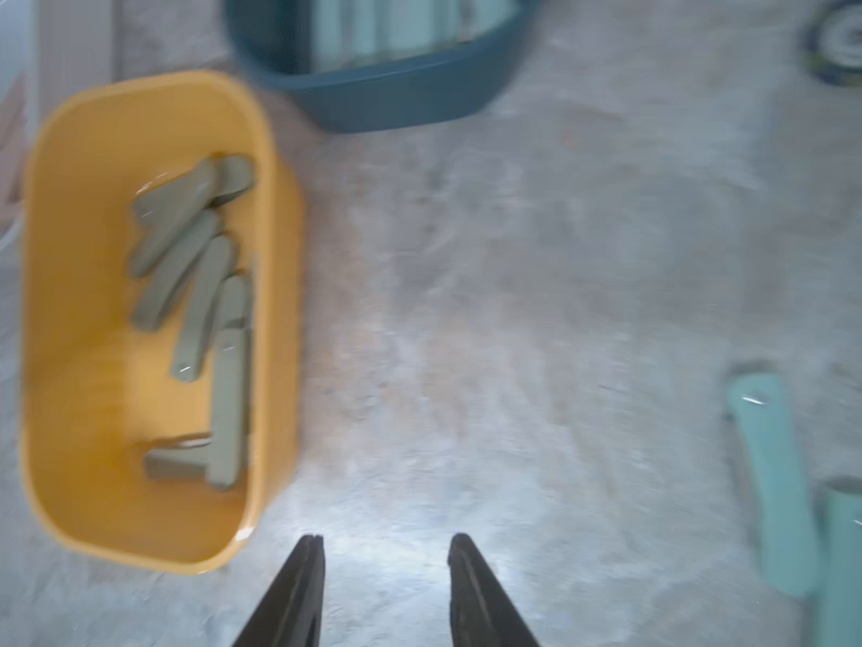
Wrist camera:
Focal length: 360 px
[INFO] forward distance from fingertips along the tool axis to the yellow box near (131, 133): 20 centimeters
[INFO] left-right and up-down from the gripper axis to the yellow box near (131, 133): left: 17 centimeters, up: 9 centimeters
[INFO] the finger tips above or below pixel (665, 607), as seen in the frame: above
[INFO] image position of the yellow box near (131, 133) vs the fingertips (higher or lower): higher
